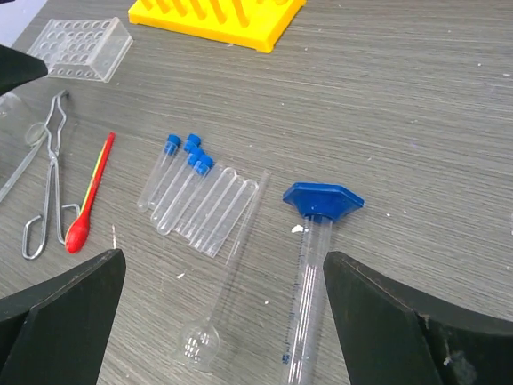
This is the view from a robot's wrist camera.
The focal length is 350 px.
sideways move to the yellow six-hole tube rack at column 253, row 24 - right 0.03 m
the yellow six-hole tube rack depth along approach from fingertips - 0.32 m
